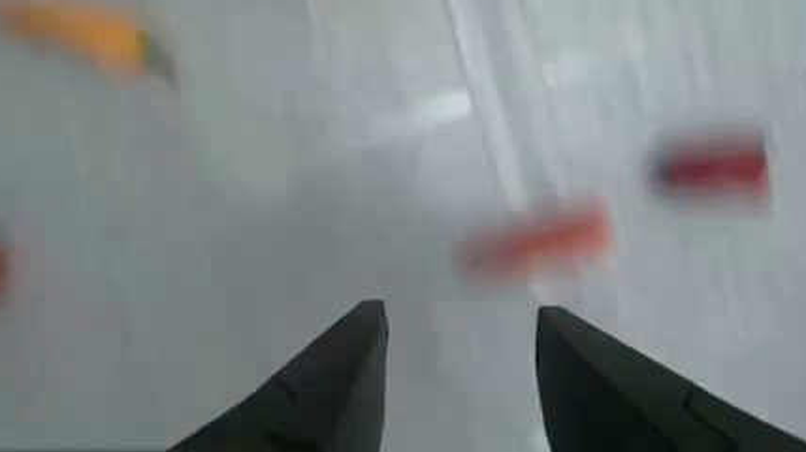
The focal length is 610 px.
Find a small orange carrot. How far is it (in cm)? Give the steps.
Pixel: (87, 29)
Edges: (76, 54), (95, 5)
Apparent size = √((95 - 76)² + (54 - 5)²) = 53 px
Physical size ≈ 1.8 cm
Depth = focal length · physical size / apparent size = 610 · 1.8 / 53 = 20.7 cm
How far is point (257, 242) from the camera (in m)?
0.22
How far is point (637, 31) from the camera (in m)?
0.22
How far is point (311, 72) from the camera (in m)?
0.22
